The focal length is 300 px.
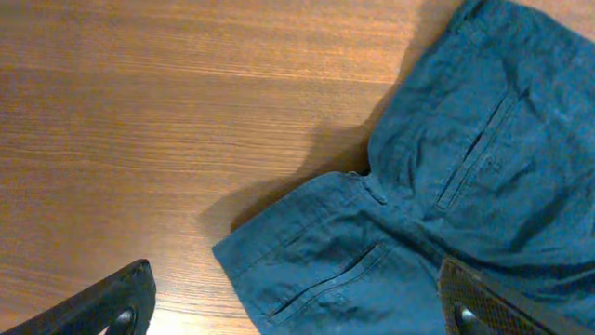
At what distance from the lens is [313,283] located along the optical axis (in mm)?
312

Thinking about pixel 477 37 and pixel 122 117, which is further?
pixel 122 117

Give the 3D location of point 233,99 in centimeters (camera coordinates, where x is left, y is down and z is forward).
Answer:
(7.1, -7.5, 32.8)

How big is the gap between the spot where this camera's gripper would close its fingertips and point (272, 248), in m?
0.22

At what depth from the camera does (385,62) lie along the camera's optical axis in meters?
0.32

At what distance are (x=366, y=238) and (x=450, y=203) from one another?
0.313ft

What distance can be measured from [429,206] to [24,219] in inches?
17.59

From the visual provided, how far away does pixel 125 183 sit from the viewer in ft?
1.09

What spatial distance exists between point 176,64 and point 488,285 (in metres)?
0.34

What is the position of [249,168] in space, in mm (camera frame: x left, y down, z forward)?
(54, 1, 331)

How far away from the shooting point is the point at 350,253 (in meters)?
0.31

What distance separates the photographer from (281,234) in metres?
0.31

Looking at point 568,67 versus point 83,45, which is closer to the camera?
point 568,67

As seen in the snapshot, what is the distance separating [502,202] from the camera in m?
0.31

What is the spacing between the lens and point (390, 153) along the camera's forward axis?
0.31 metres

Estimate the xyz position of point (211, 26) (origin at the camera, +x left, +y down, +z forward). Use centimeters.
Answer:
(9.5, -15.3, 32.5)

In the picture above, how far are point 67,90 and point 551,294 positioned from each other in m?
0.56

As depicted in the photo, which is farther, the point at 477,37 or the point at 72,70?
the point at 72,70

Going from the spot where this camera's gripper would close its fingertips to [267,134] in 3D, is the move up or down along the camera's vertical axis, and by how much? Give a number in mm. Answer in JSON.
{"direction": "up", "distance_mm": 70}

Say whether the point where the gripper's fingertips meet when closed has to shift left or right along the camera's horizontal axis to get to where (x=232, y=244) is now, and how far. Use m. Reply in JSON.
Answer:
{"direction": "left", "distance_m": 0.066}

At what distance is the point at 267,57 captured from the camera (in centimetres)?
32.6

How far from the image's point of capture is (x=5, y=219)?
1.104ft

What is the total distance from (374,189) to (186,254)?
0.714 ft

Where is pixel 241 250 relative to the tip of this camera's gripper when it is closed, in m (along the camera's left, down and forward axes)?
(0.058, 0.050, 0.211)

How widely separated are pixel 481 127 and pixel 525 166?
0.06 metres
